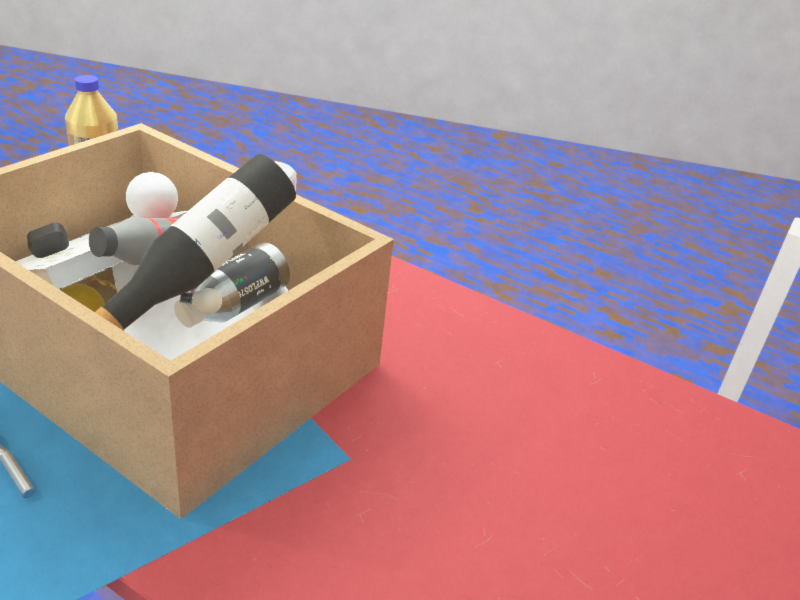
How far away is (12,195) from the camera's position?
34.74 inches

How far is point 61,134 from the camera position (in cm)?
345.7

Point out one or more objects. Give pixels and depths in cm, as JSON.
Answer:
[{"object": "bottle", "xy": [240, 284], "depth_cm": 80.9}, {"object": "bulb", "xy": [203, 300], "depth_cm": 76.6}]

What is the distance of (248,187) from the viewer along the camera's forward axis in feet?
2.525

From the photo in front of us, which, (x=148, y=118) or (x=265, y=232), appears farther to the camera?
(x=148, y=118)

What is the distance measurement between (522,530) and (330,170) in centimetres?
282.7

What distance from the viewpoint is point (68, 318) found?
68.2 centimetres

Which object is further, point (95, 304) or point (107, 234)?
point (95, 304)

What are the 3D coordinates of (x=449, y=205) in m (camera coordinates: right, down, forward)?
(0.205, -0.391, 3.277)

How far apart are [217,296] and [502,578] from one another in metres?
0.374

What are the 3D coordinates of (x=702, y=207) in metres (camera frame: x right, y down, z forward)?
(1.340, -0.410, 3.505)

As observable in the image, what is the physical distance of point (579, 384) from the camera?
3.066ft

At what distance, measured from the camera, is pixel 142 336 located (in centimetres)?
85.4

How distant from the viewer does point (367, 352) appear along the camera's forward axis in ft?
2.917

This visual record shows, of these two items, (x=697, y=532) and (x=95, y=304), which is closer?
(x=697, y=532)

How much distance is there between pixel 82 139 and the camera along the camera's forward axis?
1.103 m

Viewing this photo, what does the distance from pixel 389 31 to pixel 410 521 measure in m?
3.451

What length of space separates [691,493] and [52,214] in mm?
780
